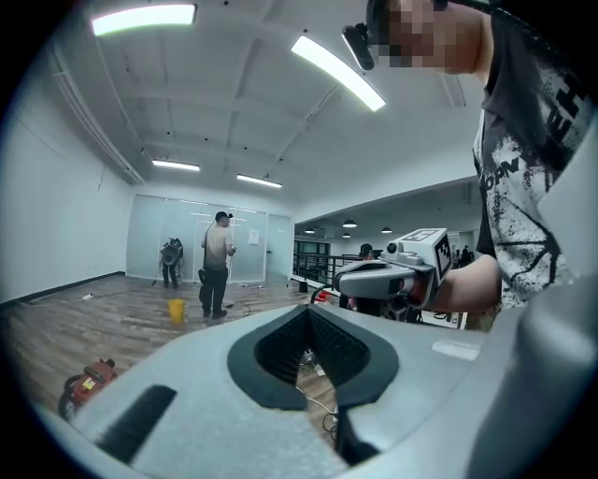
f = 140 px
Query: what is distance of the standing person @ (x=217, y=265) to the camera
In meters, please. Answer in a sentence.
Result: The standing person @ (x=217, y=265) sits about 1.96 meters away.
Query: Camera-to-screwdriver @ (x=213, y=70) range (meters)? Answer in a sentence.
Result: I don't see a screwdriver.
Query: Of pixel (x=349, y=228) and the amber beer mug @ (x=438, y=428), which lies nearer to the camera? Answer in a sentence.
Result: This photo doesn't show any amber beer mug.
